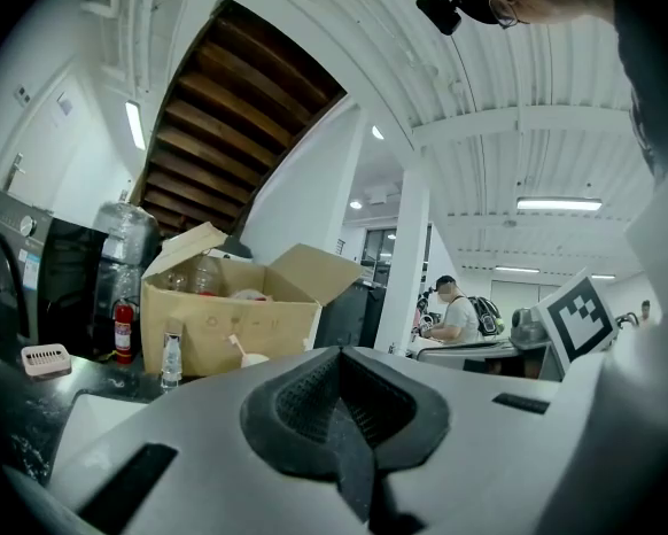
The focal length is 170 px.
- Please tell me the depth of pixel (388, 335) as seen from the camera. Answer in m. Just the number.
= 1.42
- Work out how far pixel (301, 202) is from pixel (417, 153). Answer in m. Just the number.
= 1.30
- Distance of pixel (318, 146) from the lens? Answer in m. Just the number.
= 1.41
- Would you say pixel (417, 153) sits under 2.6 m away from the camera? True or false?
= True.
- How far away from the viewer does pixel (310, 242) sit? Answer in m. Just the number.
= 1.06
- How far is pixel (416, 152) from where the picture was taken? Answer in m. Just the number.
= 1.45
